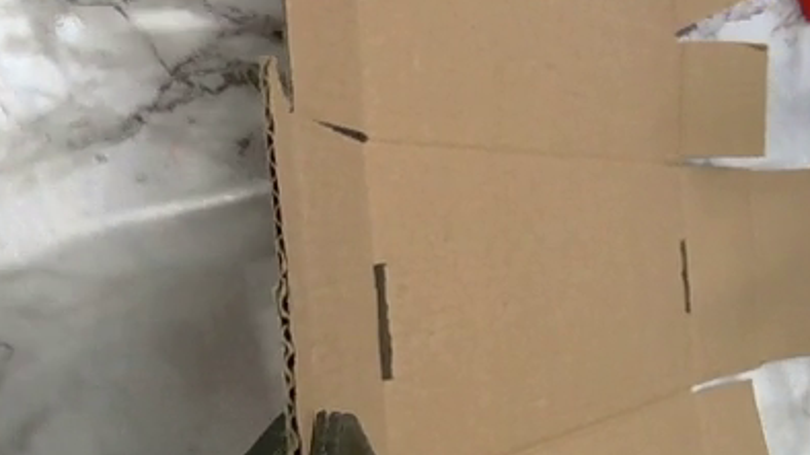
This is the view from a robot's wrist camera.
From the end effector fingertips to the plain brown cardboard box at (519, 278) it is 12.1 cm.
